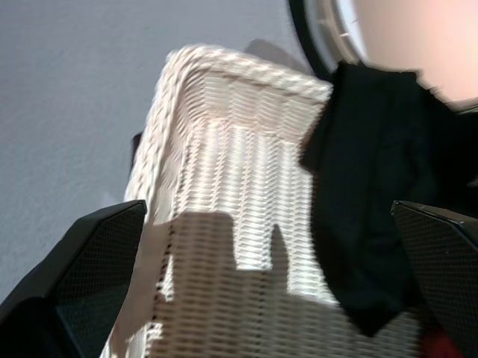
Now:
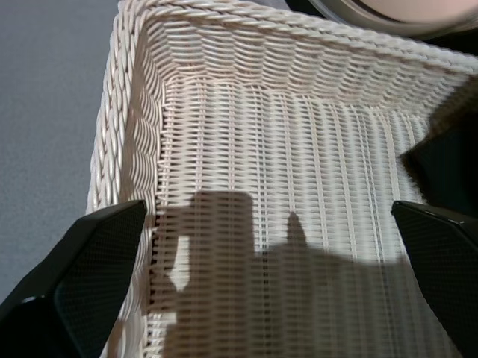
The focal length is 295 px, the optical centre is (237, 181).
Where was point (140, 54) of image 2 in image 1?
[179, 100]
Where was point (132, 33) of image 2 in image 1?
[175, 83]
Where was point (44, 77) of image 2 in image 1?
[65, 87]
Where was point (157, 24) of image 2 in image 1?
[195, 75]
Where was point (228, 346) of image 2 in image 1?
out of view
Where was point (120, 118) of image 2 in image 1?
[156, 157]
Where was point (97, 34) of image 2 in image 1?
[121, 54]
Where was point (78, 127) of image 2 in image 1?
[91, 139]
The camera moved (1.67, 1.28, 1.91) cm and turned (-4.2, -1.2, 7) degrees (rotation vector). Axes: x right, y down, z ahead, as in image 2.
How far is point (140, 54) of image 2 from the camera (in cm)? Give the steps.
In image 1: (179, 100)
Lens distortion: small
Corrected for the turn = (179, 100) rotated by (4.2, 1.2, -7) degrees = (173, 84)
Shift in x = 173 − 140 = 33 px
Pixels from centre = 173 − 237 = -64 px
Depth = (focal length × move right − pixels from centre × move ahead) ÷ shift = (295 × 1.67 − (-64) × 1.91) ÷ 33 = (492.65 − (-122.24)) ÷ 33 = 614.89 ÷ 33 = 18.6 cm
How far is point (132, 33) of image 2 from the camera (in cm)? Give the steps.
In image 1: (175, 83)
Lens distortion: small
Corrected for the turn = (175, 83) rotated by (4.2, 1.2, -7) degrees = (167, 67)
Shift in x = 167 − 132 = 35 px
Pixels from centre = 167 − 237 = -70 px
Depth = (focal length × move right − pixels from centre × move ahead) ÷ shift = (295 × 1.67 − (-70) × 1.91) ÷ 35 = (492.65 − (-133.7)) ÷ 35 = 626.35 ÷ 35 = 17.9 cm
